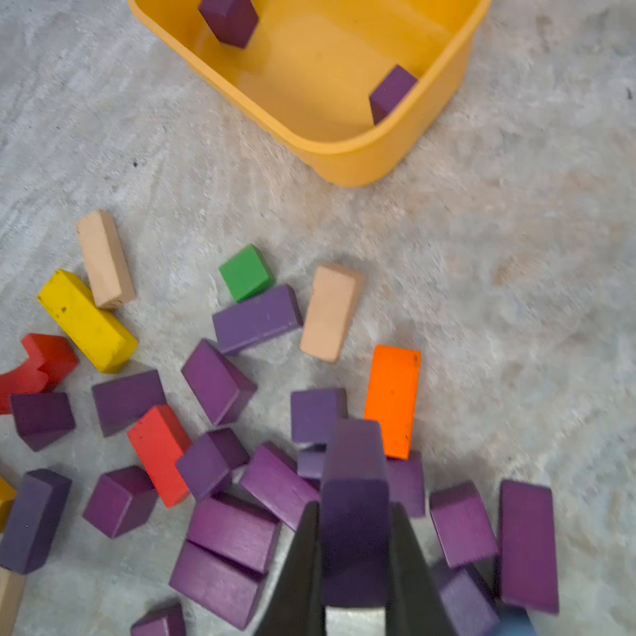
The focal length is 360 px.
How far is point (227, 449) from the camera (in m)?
0.237
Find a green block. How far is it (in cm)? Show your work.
Location: (247, 276)
Opposite edges: (235, 254), (257, 294)
Size in pixels = sqrt((257 - 235)^2 + (294 - 254)^2) = 46 px
True size: about 3.3 cm
Distance from the camera = focal length * true size / size in pixels = 360 * 3.3 / 46 = 25.8 cm
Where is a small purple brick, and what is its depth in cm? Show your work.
Location: (222, 389)
Opposite edges: (187, 360), (241, 411)
Size in pixels = sqrt((241 - 187)^2 + (411 - 360)^2) = 74 px
True size: about 5.0 cm
Distance from the camera = focal length * true size / size in pixels = 360 * 5.0 / 74 = 24.3 cm
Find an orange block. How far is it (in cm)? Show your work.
Location: (396, 363)
Opposite edges: (366, 398), (415, 405)
Size in pixels = sqrt((415 - 366)^2 + (405 - 398)^2) = 49 px
True size: about 2.9 cm
Distance from the camera = focal length * true size / size in pixels = 360 * 2.9 / 49 = 21.3 cm
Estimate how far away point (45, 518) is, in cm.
25.8
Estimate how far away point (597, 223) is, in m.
0.238
